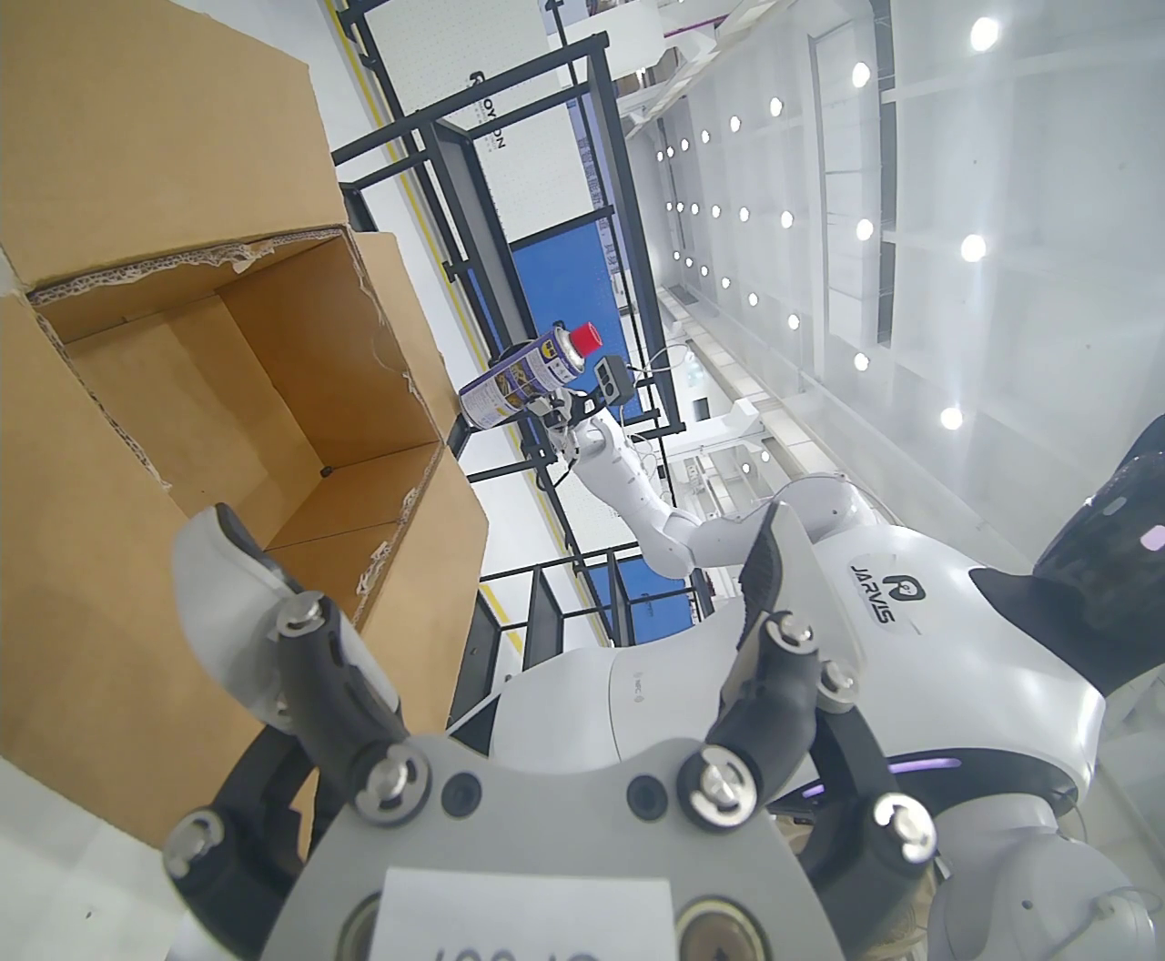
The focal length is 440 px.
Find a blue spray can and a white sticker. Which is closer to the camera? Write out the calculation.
Blue spray can: pixel (548, 361), depth ≈ 53.7 cm
White sticker: pixel (434, 915), depth ≈ 4.6 cm
Comparison: 4.6 < 53.7
Closer: white sticker
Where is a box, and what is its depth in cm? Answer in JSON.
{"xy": [204, 338], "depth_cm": 39.1}
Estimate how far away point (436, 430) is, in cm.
49.0
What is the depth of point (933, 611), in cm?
37.7
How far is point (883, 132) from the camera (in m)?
3.750
